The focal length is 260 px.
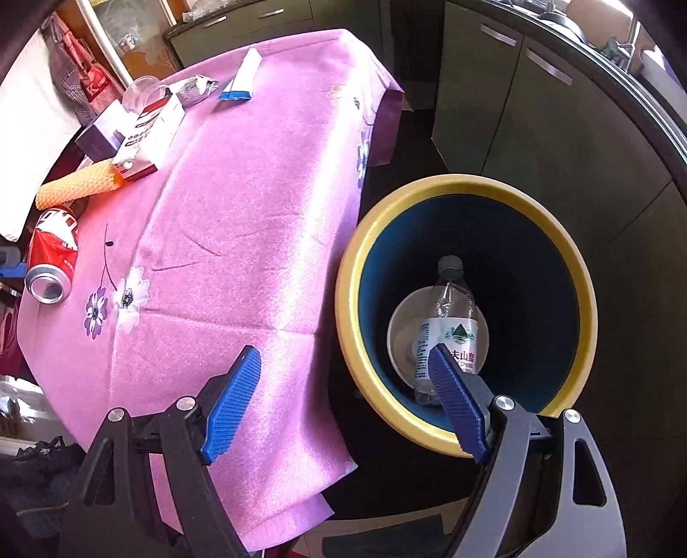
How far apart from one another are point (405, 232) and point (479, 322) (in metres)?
0.157

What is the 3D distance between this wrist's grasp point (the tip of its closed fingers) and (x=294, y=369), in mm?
32

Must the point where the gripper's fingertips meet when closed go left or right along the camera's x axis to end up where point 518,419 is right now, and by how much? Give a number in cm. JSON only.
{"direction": "right", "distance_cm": 5.4}

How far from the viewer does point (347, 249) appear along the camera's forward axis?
19.4 cm

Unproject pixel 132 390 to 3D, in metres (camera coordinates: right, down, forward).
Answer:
(-0.144, 0.075, 0.129)

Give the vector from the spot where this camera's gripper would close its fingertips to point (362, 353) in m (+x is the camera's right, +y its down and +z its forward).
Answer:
(0.014, 0.010, 0.040)

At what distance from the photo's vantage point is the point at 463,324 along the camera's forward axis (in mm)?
251

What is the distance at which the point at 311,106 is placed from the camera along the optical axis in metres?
0.201

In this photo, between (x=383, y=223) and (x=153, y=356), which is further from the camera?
(x=383, y=223)

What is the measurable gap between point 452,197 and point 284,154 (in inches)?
5.91

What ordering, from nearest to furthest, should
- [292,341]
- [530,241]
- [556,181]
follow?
[292,341] → [530,241] → [556,181]

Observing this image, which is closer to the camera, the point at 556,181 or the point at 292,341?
the point at 292,341

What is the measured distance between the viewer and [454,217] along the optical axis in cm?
23.7

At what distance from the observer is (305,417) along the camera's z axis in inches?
6.70

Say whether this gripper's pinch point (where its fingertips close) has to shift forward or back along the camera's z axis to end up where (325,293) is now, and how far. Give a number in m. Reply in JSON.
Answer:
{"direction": "forward", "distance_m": 0.047}

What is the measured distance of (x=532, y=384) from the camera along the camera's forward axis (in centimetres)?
18.1

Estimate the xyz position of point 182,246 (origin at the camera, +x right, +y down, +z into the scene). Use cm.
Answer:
(-11.1, -2.6, 16.2)

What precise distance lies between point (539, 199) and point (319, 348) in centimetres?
56.0

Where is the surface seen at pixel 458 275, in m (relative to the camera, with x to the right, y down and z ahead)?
(0.141, -0.009, 0.292)

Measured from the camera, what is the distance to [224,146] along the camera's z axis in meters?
0.197

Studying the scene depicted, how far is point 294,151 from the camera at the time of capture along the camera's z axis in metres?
0.179

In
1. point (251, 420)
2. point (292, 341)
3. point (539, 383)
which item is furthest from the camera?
point (539, 383)

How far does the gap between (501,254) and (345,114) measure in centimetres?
21.0

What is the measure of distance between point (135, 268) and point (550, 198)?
0.656 m

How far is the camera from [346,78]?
21.5 centimetres

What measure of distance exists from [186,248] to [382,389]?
0.534 feet

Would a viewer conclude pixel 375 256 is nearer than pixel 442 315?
Yes
